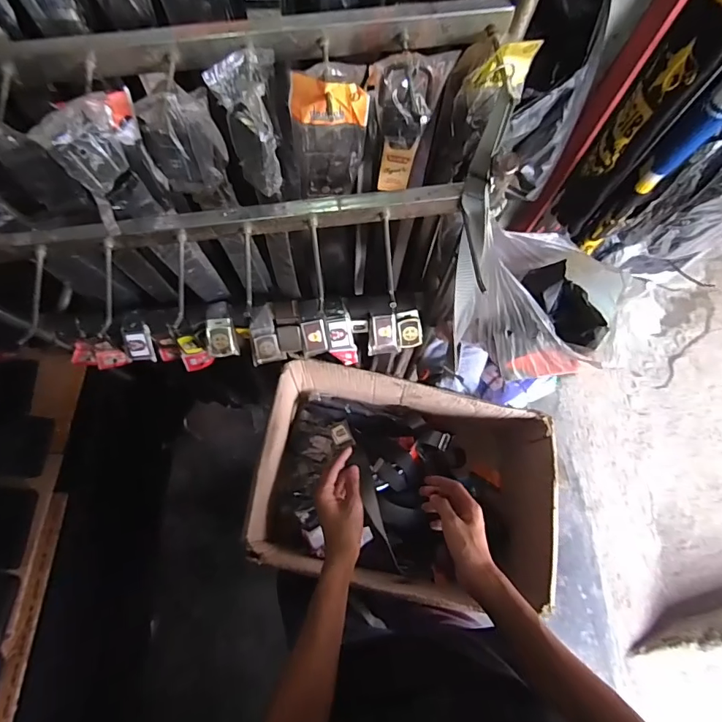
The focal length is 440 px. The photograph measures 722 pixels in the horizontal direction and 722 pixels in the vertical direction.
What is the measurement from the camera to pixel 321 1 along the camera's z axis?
1.386 feet

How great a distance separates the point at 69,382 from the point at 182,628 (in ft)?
2.890

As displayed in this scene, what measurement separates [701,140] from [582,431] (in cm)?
126.8

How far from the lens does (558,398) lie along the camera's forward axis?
1.553 m

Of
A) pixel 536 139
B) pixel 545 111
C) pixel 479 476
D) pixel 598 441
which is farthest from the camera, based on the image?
pixel 598 441

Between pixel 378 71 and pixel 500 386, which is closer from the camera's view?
pixel 378 71

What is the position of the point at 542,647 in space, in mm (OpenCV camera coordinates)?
(189, 301, 490)

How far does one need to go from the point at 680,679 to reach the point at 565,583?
469mm

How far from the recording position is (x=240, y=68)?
1.241 feet

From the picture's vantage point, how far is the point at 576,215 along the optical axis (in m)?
0.629

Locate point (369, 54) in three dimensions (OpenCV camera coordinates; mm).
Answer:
(7, -284, 405)

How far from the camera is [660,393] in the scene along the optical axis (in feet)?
5.704

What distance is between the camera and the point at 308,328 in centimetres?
70.4

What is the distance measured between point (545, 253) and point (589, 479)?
120.9 cm

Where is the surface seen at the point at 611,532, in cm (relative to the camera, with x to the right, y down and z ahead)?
(79.3, 54.6, 148.8)

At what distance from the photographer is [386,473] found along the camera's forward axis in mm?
921

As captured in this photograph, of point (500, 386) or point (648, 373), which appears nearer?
point (500, 386)

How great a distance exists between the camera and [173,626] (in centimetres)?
131.2

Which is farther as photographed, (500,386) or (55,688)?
(500,386)

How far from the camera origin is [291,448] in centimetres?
101.5

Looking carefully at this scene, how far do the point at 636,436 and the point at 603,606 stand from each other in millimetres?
592

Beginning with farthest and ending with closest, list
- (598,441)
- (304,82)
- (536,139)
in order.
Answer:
(598,441) → (536,139) → (304,82)

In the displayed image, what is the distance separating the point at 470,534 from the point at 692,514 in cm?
147.3
